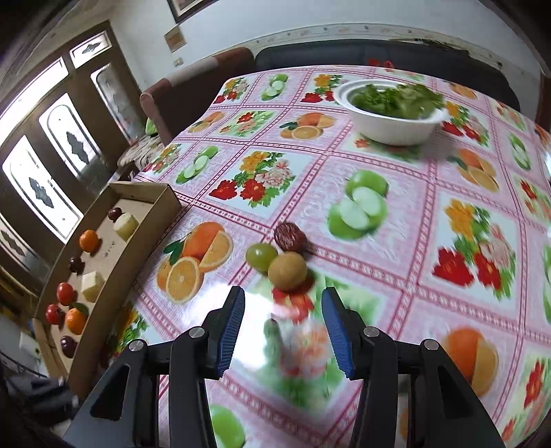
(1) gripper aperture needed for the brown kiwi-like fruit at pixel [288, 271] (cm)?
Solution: Around 3 centimetres across.
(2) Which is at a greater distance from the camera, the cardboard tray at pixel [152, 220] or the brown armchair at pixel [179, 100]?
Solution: I think the brown armchair.
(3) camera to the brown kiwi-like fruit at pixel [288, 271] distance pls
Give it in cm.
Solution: I'd estimate 14 centimetres.
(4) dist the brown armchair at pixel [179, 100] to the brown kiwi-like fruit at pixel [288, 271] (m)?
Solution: Close to 1.41 metres.
